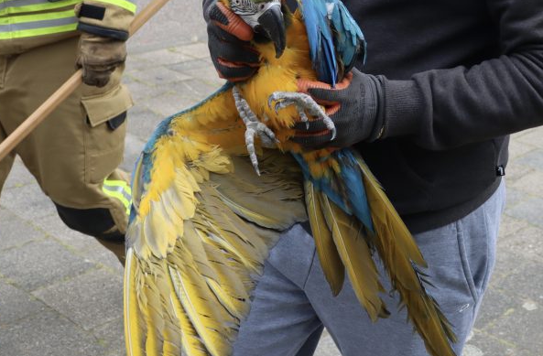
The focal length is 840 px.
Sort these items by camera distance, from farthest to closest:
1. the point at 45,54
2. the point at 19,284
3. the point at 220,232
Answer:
1. the point at 19,284
2. the point at 45,54
3. the point at 220,232

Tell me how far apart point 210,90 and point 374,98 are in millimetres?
4448

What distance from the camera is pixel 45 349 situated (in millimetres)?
3140

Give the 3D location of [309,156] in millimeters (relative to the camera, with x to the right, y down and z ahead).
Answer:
(75, -43, 1638)

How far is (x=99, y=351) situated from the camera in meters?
3.13

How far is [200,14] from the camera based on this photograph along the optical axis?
788cm

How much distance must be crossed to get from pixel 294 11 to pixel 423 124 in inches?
13.6

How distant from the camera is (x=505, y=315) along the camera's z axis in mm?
3493

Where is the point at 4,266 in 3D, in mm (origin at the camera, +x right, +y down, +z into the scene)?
(-1167, 388, 3660)

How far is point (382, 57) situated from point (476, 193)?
0.34 meters

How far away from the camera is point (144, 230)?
175cm

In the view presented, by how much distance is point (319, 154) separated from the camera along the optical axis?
162 cm

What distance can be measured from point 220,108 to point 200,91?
4.18 meters

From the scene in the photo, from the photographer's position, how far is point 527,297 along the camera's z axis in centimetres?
362

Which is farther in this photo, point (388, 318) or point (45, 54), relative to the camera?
point (45, 54)

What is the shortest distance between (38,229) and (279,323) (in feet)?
7.91

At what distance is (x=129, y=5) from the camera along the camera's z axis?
9.12 ft

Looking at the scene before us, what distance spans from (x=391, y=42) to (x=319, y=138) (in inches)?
10.6

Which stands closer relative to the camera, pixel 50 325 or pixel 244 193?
pixel 244 193

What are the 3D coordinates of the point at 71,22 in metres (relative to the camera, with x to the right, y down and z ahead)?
(-0.68, -0.53, 2.85)

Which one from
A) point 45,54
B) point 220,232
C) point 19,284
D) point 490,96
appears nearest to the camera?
point 490,96

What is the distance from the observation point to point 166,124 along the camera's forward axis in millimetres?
1832

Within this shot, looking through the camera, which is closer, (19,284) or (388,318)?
(388,318)
